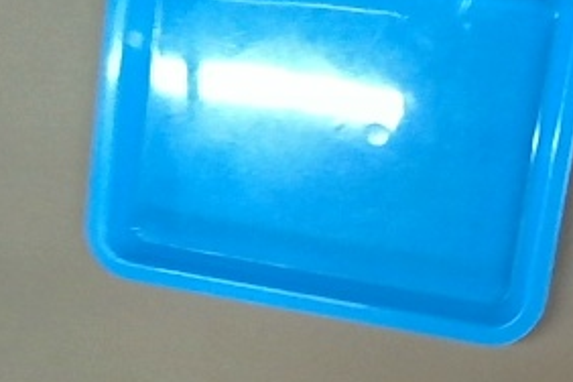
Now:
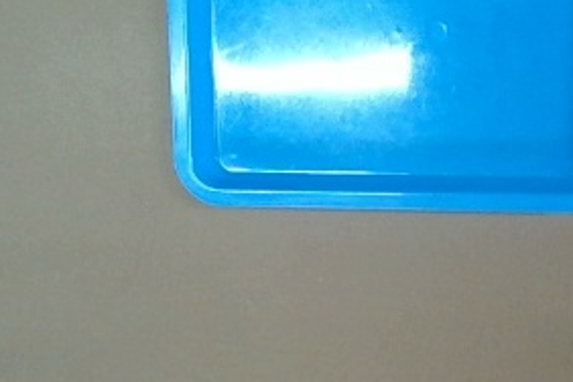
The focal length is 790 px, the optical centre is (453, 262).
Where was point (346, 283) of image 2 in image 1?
[249, 377]
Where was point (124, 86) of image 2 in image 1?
[49, 138]
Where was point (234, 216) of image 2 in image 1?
[143, 289]
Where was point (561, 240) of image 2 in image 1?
[479, 368]
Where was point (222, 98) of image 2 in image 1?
[147, 166]
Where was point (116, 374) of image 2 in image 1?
out of view
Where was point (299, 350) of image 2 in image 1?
out of view
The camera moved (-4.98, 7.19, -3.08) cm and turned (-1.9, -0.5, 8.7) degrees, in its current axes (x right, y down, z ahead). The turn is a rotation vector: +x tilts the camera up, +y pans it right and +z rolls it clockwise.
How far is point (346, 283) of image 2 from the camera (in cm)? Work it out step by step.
Same point in image 1: (249, 377)
Lens distortion: small
Corrected for the turn = (249, 377) rotated by (1.9, 0.5, -8.7) degrees = (275, 379)
Shift in y = 379 − 283 = 96 px
Pixels from centre = 379 − 262 = 117 px
Depth = (focal length × move down − pixels from centre × move ahead) ÷ shift = (790 × 7.19 − 117 × (-3.08)) ÷ 96 = (5680.1 − (-360.36)) ÷ 96 = 6040.46 ÷ 96 = 62.9 cm
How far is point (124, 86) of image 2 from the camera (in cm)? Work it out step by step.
Same point in image 1: (49, 138)
Lens distortion: small
Corrected for the turn = (49, 138) rotated by (1.9, 0.5, -8.7) degrees = (40, 174)
Shift in y = 174 − 86 = 88 px
Pixels from centre = 174 − 262 = -88 px
Depth = (focal length × move down − pixels from centre × move ahead) ÷ shift = (790 × 7.19 − (-88) × (-3.08)) ÷ 88 = (5680.1 − 271.04) ÷ 88 = 5409.06 ÷ 88 = 61.5 cm
